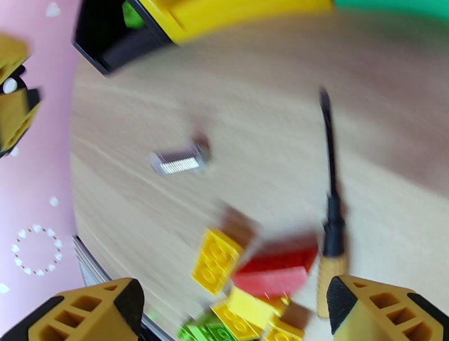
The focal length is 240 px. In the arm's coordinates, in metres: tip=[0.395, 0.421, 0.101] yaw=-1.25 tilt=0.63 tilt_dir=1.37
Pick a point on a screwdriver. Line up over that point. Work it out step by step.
Screwdriver: at (335, 227)
Spot straight below the gripper: (302, 224)
Error right in the picture ~ 0.027 m
Error up in the picture ~ 0.007 m
Picture right, in the arm's axes = (cos(yaw), sin(yaw)) = (cos(-1.25), sin(-1.25)) = (0.315, -0.949)
Picture up, in the arm's axes = (-sin(yaw), cos(yaw)) = (0.949, 0.315)
Move = error right * picture right + error up * picture up = 0.027 * (0.315, -0.949) + 0.007 * (0.949, 0.315) = (0.015, -0.023) m
Goal = tip + move = (0.395, 0.421) + (0.015, -0.023) = (0.410, 0.398) m
Distance to move = sqrt(0.015**2 + (-0.023)**2) = 0.027 m
Already lined up (within 0.02 m)? 0.027 >= 0.02, so no
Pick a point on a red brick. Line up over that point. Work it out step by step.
Red brick: at (274, 269)
Spot straight below the gripper: (302, 224)
Error right in the picture ~ -0.009 m
Error up in the picture ~ -0.025 m
Picture right, in the arm's axes = (cos(yaw), sin(yaw)) = (cos(-1.25), sin(-1.25)) = (0.315, -0.949)
Picture up, in the arm's axes = (-sin(yaw), cos(yaw)) = (0.949, 0.315)
Move = error right * picture right + error up * picture up = -0.009 * (0.315, -0.949) + (-0.025) * (0.949, 0.315) = (-0.027, 0.001) m
Goal = tip + move = (0.395, 0.421) + (-0.027, 0.001) = (0.368, 0.422) m
Distance to move = sqrt((-0.027)**2 + 0.001**2) = 0.027 m
Already lined up (within 0.02 m)? 0.027 >= 0.02, so no
